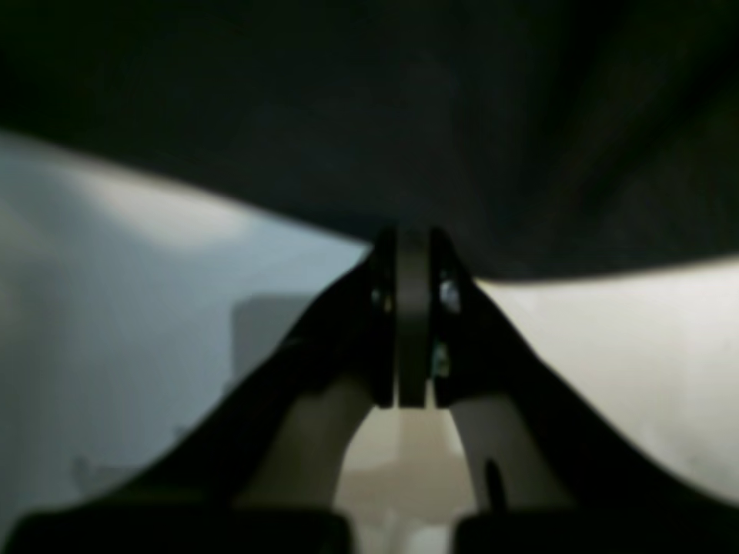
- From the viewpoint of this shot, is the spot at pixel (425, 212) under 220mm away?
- Yes.
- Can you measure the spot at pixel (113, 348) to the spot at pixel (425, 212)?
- 104mm.
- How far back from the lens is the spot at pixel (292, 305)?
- 124mm.
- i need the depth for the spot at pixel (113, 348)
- 135mm.
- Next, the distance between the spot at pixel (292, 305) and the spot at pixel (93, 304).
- 62mm.
